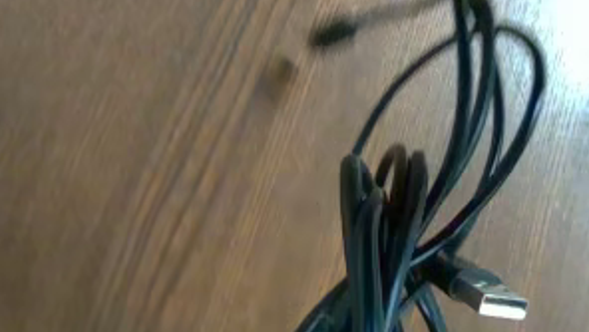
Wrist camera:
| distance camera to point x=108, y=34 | 35.5cm |
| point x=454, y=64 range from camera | 35.7cm |
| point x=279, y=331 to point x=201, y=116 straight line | 11.7cm |
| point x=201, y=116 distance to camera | 34.6cm |
